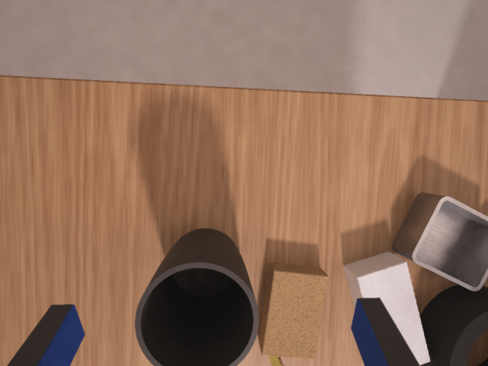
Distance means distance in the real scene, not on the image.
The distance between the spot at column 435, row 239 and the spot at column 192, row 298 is 0.243 meters.
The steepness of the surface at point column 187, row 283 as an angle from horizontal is 0°.
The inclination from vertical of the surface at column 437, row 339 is 0°.
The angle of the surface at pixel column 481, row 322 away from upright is 90°.
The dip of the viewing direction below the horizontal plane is 84°.
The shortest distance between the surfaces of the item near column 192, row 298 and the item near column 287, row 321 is 0.026 meters.
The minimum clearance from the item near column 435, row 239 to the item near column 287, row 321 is 0.074 meters.
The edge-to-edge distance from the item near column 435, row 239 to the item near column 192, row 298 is 0.148 meters.
